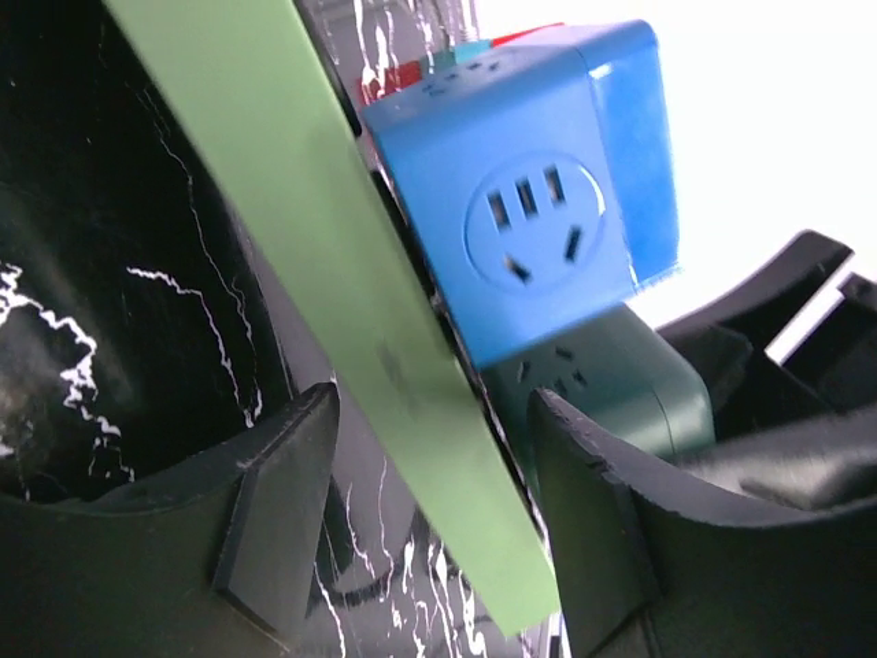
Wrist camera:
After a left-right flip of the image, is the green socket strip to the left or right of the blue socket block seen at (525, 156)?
Right
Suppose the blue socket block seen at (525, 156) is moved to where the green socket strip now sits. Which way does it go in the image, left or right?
Left
